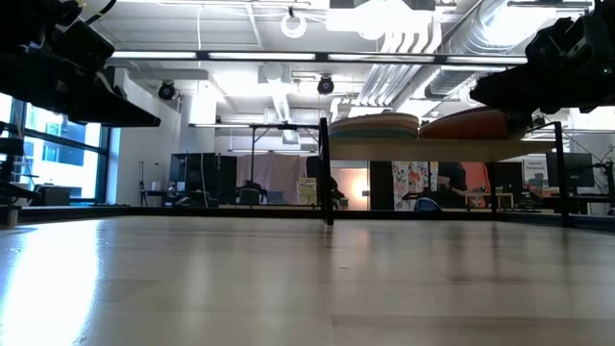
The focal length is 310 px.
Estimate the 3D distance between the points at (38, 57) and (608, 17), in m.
0.65
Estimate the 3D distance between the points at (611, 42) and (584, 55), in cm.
12.7
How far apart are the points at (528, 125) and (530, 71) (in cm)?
9.1
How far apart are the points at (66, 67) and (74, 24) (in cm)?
5.3
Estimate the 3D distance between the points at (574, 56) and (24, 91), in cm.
57.3
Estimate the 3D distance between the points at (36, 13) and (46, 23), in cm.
1.6
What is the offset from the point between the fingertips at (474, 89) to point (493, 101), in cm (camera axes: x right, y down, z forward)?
2.8, 1.5, 0.4
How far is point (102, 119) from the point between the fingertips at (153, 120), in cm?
5.8
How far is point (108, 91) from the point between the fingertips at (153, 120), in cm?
6.0
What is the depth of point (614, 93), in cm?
36.9
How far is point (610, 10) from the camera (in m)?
0.39
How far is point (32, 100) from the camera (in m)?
0.30
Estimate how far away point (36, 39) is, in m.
0.39
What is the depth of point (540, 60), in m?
0.38
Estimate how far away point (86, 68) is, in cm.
40.7
